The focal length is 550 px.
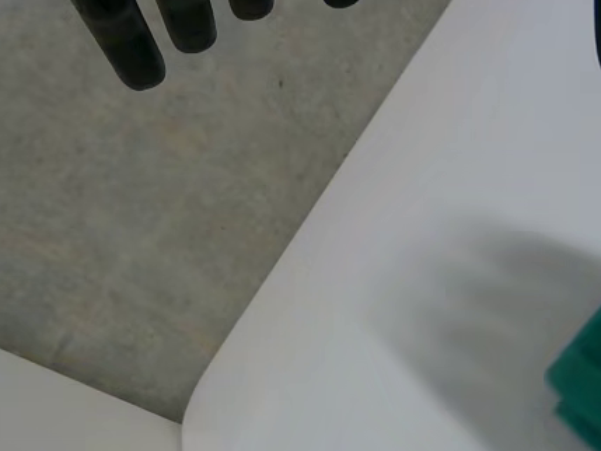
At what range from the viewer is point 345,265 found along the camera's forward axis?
1.460 feet

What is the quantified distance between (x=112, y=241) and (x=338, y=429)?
0.33 metres

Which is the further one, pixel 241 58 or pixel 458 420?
pixel 241 58

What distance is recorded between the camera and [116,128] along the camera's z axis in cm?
53.5

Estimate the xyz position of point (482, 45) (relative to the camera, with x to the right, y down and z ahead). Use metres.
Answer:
(0.152, -0.151, 0.442)

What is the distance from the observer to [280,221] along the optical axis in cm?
59.1

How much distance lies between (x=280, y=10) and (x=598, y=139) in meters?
0.37

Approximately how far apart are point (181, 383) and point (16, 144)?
0.29m

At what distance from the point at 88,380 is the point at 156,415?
7.7cm

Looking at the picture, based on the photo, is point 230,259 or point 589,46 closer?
point 589,46

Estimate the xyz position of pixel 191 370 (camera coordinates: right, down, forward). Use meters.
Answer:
(-0.115, 0.155, 0.606)

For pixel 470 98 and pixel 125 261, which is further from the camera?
pixel 125 261

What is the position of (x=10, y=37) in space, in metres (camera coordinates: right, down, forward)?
(-0.252, -0.165, 0.500)

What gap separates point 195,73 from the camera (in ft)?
1.77

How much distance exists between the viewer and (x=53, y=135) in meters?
0.53

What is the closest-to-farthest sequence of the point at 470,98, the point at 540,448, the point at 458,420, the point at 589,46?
the point at 540,448, the point at 458,420, the point at 589,46, the point at 470,98

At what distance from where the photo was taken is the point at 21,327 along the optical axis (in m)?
0.56

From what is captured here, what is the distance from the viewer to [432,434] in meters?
0.26

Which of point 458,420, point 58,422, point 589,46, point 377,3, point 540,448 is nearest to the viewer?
point 540,448

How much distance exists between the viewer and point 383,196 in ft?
1.49

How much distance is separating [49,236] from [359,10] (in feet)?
1.24

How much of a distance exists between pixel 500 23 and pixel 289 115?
0.23 m

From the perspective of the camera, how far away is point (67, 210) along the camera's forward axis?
54.3 centimetres
